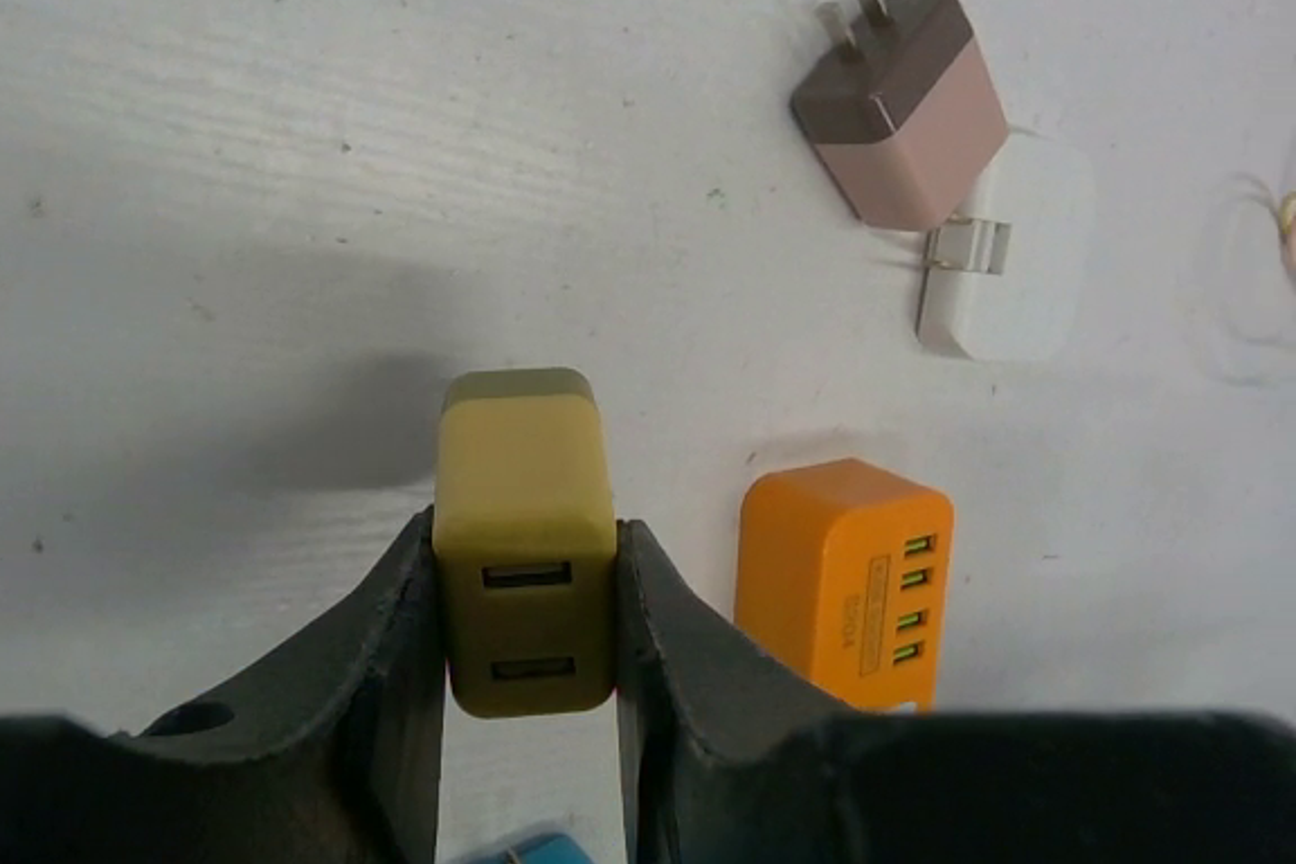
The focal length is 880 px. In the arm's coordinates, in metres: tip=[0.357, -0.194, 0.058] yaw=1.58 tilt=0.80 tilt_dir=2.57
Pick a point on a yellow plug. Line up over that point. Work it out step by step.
Yellow plug: pixel (523, 536)
Going straight down, the gripper lands at: (441, 459)
Offset right in the picture ≈ -0.014 m (as if seen from straight overhead; perspective puts the point's pixel right of the landing spot)
Offset up in the picture ≈ 0.009 m (as if seen from straight overhead; perspective puts the point's pixel below the landing spot)
Picture right, in the arm's axes = (cos(yaw), sin(yaw)) = (cos(1.58), sin(1.58)) = (-0.009, 1.000)
Picture up, in the arm's axes = (-sin(yaw), cos(yaw)) = (-1.000, -0.009)
Move = offset right × picture right + offset up × picture up = -0.014 × (-0.009, 1.000) + 0.009 × (-1.000, -0.009) = (-0.009, -0.014) m
Target = tip + move = (0.357, -0.194) + (-0.009, -0.014) = (0.348, -0.208) m
Length of the move = √((-0.009)² + (-0.014)²) = 0.017 m
Lined up to begin with (within 0.02 m)? 0.017 < 0.02, so yes
